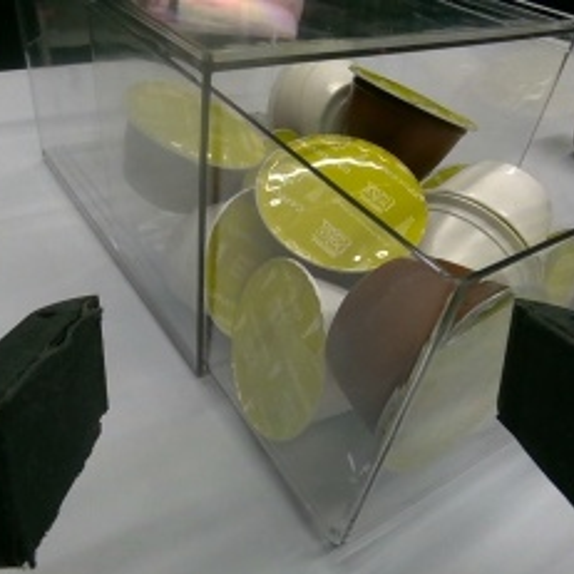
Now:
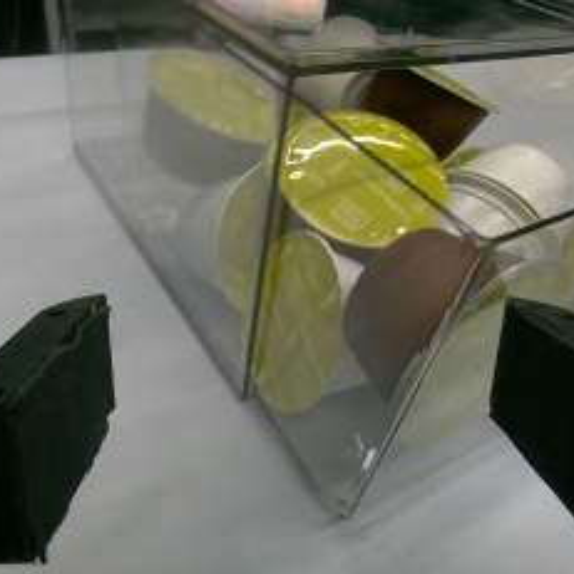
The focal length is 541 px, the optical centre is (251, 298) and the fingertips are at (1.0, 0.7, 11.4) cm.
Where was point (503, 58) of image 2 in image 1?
[418, 50]
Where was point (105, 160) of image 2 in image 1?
[74, 168]
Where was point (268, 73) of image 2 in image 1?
[196, 76]
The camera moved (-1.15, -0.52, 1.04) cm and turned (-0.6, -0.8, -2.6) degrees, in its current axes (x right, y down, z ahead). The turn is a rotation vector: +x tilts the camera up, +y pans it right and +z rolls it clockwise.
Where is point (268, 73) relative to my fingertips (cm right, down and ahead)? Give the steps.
Same point in image 1: (196, 76)
Lens distortion: small
With the camera's turn undone = (196, 76) rotated by (0.6, 0.8, 2.6) degrees = (214, 68)
Parallax in x = 214 - 268 = -54 px
Pixels from centre = 214 - 251 = -37 px
Depth = (focal length * move right - pixels from centre * move ahead) / parallax = (541 * (-1.15) - (-37) * 1.04) / (-54) = (-622.15 - (-38.48)) / (-54) = -583.67 / (-54) = 10.8 cm
Right of the camera = (x - centre x) * depth / focal length = (268 - 251) * 10.8 / 541 = 0.3 cm
Down from the camera = (y - centre y) * depth / focal length = (73 - 298) * 10.8 / 541 = -4.5 cm
From the fingertips = (right, down, depth) - fingertips = (0.3, -4.5, 10.8) - (1.0, 0.7, 11.4) = (-0.7, -5.2, -0.6) cm
Between the fingers? no
